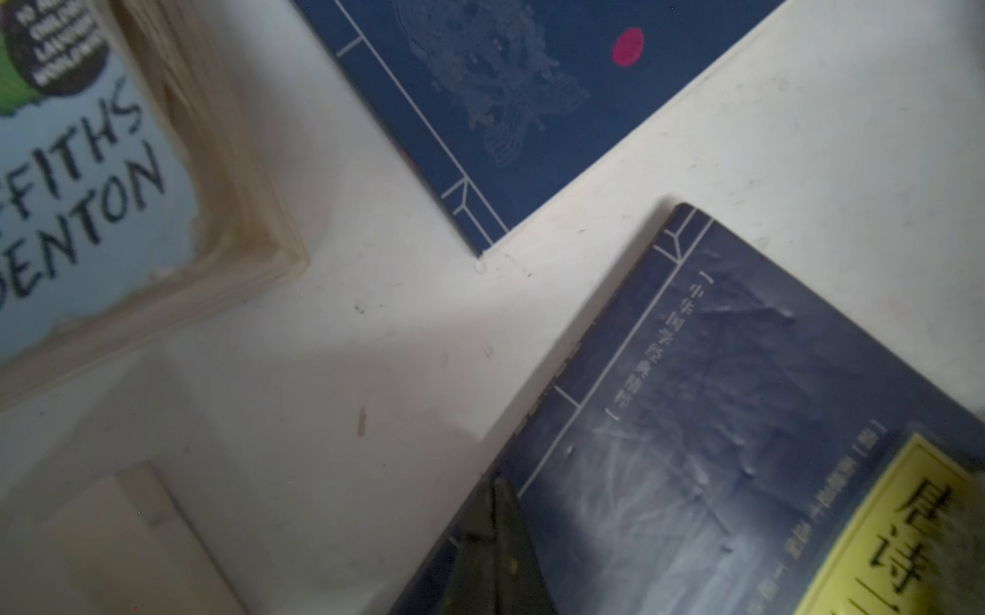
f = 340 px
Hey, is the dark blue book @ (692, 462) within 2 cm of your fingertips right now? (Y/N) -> N.
